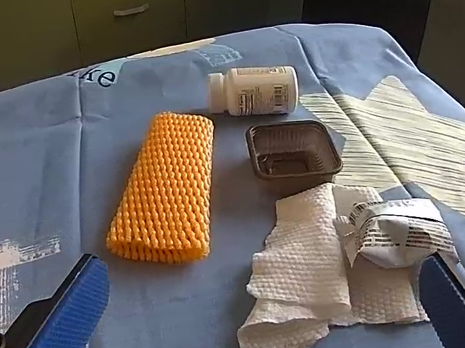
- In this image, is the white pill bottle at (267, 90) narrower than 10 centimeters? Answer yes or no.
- Yes.
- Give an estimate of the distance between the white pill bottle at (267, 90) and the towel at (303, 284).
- Approx. 19.6 centimeters.
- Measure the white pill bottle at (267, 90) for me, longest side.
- Approx. 8.3 centimeters.
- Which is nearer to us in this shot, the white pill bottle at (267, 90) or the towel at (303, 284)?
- The towel.
